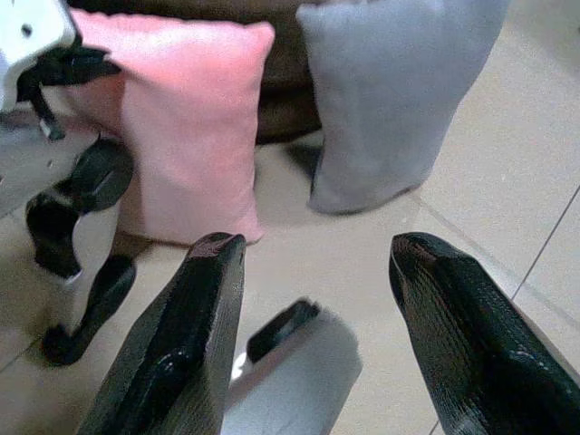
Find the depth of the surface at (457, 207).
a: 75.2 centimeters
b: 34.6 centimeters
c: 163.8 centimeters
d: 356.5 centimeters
a
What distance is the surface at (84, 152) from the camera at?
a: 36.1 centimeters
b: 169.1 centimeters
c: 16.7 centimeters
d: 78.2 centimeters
a
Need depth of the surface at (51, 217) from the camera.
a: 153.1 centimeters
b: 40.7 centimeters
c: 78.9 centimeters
b
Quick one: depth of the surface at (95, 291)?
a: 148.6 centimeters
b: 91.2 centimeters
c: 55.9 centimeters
c
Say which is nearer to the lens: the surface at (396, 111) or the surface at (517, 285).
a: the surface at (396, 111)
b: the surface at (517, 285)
a
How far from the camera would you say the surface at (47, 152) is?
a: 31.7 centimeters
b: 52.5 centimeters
a
